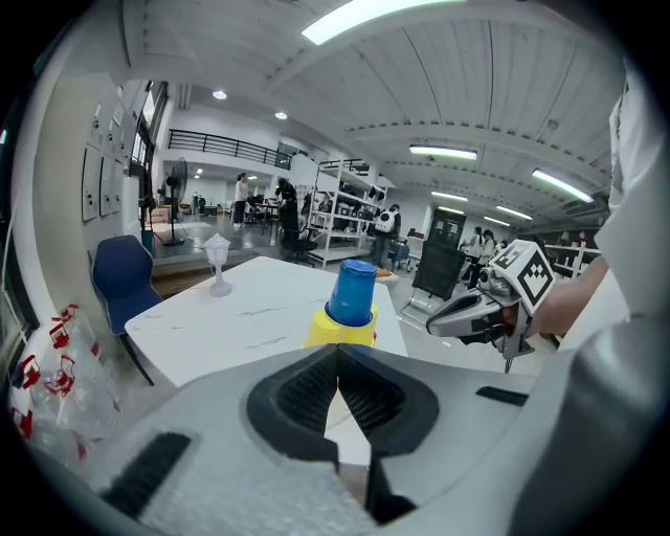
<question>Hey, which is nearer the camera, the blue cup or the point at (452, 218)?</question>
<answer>the blue cup</answer>
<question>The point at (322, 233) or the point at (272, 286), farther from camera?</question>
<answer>the point at (322, 233)</answer>
